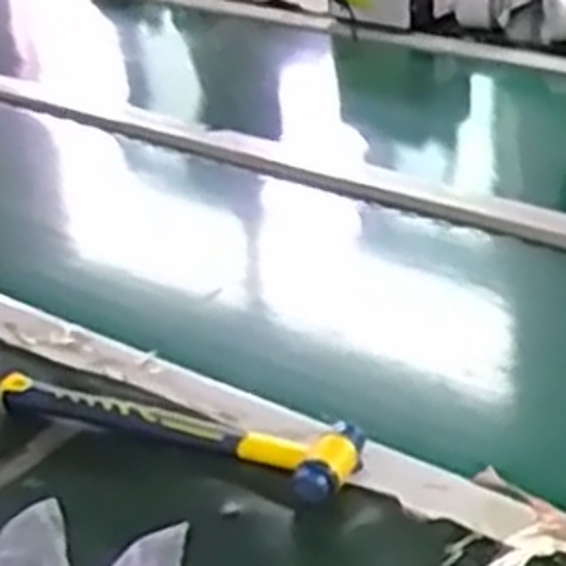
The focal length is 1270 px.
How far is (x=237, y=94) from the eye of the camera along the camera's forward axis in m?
1.999

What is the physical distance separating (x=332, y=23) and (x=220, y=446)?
0.896 metres

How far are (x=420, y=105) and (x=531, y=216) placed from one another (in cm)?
58.1

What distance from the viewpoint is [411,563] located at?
0.680 m

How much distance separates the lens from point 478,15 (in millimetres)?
1518

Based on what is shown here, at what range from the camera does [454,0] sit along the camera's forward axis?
4.920 ft

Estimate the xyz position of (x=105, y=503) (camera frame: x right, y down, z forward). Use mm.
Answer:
(-101, 125, 739)

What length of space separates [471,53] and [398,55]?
0.099 meters

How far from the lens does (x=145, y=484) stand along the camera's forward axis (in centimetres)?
74.4

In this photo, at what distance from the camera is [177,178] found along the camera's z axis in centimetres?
270.4

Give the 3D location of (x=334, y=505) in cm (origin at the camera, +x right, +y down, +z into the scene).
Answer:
(3.0, 12.6, 72.9)

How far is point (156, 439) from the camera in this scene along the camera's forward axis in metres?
0.782

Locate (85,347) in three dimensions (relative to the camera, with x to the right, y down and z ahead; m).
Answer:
(-0.137, 0.045, 0.898)

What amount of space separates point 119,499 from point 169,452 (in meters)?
0.045

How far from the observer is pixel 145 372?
0.874 metres

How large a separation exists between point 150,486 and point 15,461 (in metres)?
0.101

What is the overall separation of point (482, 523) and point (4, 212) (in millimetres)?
1109

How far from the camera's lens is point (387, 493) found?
73.3 cm
